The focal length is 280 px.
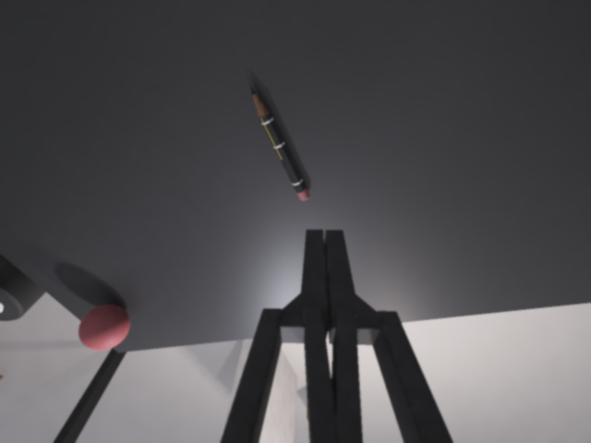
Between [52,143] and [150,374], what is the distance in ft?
7.305

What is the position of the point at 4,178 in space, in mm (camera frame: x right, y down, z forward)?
(-273, -40, 264)

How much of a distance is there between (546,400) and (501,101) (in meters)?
2.495

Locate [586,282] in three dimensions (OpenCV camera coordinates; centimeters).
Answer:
(30.1, 6.3, 29.1)

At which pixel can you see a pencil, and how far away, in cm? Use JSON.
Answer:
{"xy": [280, 148], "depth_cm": 21.8}

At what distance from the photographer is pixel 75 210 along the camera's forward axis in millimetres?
281

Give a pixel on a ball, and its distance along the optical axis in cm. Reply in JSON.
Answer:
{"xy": [103, 327], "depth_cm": 33.2}

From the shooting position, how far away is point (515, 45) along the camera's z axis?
0.582 feet

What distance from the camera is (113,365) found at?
161.3cm

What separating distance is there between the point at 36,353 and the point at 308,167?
2597mm

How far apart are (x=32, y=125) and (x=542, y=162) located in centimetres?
40.9

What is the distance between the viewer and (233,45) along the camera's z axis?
188mm

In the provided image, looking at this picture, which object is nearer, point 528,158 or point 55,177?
point 528,158

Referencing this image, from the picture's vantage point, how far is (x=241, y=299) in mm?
346

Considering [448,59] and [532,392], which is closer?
[448,59]

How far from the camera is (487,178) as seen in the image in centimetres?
23.1

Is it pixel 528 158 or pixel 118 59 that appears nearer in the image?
pixel 118 59

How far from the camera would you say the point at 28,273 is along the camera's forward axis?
1.131ft

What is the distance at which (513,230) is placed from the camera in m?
0.259
